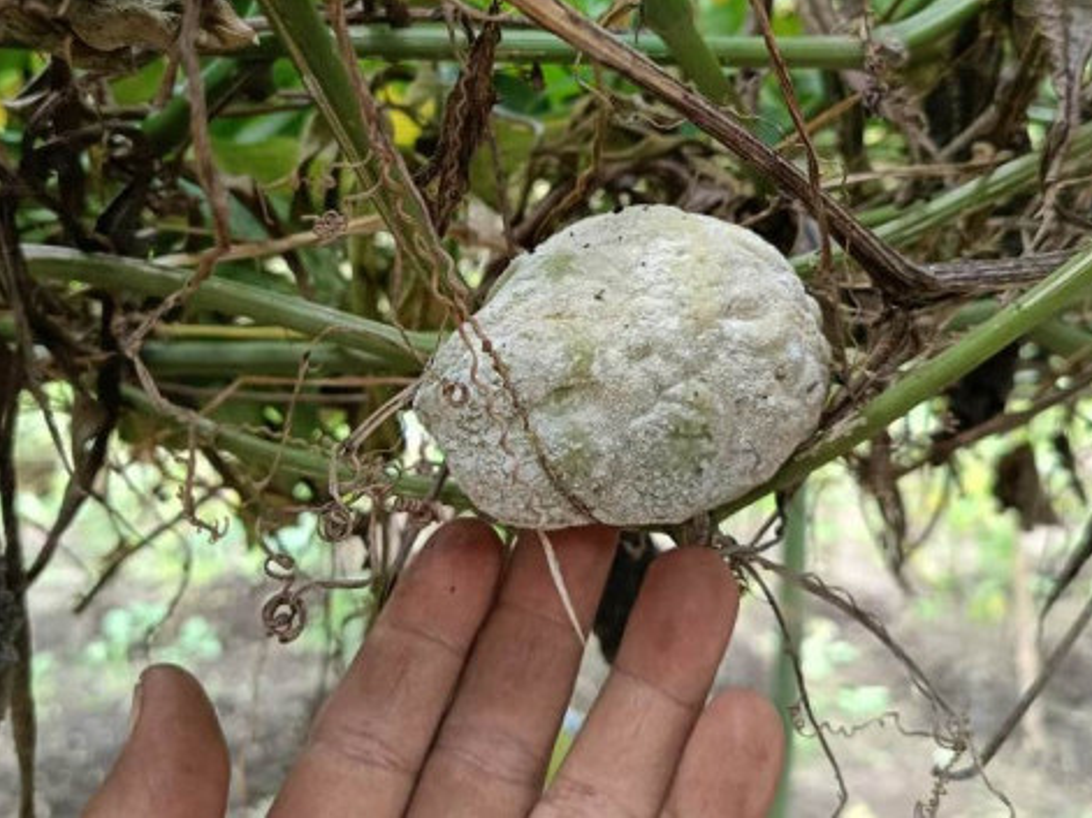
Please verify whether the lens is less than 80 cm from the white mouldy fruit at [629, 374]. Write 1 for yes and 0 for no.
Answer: 1
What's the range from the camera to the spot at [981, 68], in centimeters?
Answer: 52.6 cm
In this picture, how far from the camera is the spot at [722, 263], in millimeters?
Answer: 425 mm
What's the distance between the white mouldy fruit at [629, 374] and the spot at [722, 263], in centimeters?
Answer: 3.1 cm
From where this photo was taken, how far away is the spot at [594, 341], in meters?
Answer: 0.416 m
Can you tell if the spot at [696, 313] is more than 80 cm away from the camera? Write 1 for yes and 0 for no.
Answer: 0
